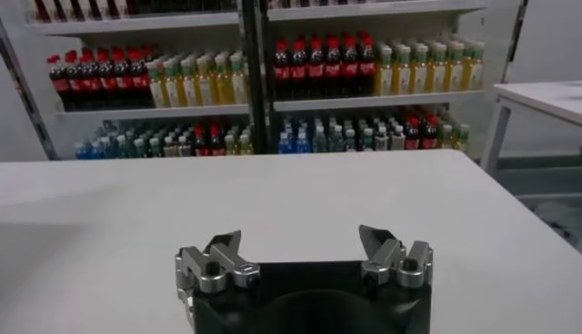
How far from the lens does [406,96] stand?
4.079 feet

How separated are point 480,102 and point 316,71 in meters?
0.736

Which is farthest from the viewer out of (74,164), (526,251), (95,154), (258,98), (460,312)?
(95,154)

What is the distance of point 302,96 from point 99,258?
1.042m

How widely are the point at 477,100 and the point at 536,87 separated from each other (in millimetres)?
227

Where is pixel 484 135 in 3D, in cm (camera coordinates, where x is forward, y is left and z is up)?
(134.5, -85.2, 15.7)

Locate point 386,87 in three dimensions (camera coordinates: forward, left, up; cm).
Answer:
(126.1, -38.8, 34.8)

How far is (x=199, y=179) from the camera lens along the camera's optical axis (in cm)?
55.6

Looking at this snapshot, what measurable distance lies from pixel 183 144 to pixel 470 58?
1.278 metres

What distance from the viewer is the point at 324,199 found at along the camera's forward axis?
0.478m

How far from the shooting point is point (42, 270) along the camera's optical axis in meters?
0.366

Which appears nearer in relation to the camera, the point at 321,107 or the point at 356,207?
the point at 356,207

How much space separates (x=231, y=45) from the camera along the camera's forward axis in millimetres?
1500

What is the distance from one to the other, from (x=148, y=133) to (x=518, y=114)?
2178mm

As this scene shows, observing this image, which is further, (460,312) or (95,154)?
(95,154)

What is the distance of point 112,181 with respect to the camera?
56.4cm

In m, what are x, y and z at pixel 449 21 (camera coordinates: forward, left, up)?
(1.445, -0.750, 0.722)

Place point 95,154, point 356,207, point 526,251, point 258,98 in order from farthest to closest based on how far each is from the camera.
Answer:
point 95,154
point 258,98
point 356,207
point 526,251

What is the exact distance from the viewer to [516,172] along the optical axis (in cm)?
201.4

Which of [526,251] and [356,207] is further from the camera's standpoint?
[356,207]

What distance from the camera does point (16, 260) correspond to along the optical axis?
38.2 cm

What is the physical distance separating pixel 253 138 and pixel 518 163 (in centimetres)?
185.8

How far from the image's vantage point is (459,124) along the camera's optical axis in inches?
52.12
